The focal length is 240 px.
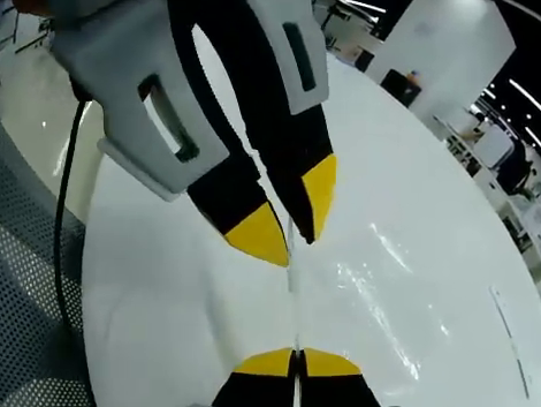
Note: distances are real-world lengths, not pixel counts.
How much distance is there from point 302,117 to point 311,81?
16 mm

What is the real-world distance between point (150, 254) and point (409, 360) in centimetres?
25.1

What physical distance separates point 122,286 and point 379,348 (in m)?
0.22

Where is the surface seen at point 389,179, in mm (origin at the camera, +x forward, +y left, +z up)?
(397, -211, 48)

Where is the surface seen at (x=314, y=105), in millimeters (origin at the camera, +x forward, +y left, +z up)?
(94, -17, 41)

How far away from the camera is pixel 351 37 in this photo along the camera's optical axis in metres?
4.16

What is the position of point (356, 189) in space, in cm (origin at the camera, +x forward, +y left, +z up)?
(32.7, -12.0, 2.1)

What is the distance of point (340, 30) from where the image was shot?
424.4 cm

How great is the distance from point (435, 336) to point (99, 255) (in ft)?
1.12

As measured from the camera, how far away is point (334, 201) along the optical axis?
0.952 ft

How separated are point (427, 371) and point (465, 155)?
11.529 feet

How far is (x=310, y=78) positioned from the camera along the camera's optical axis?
8.8 cm

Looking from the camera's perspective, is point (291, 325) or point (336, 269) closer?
point (291, 325)

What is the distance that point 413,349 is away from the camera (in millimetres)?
178

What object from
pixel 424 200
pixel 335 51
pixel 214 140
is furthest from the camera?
pixel 335 51

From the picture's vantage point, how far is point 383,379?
0.493 feet

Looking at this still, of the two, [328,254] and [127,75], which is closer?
[127,75]

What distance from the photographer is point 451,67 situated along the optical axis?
4.802 ft

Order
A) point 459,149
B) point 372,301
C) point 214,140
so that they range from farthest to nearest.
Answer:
point 459,149 → point 372,301 → point 214,140

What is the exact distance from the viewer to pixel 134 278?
15.0 centimetres

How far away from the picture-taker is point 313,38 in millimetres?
78

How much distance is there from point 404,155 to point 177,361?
0.61 meters

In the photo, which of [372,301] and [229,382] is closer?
[229,382]
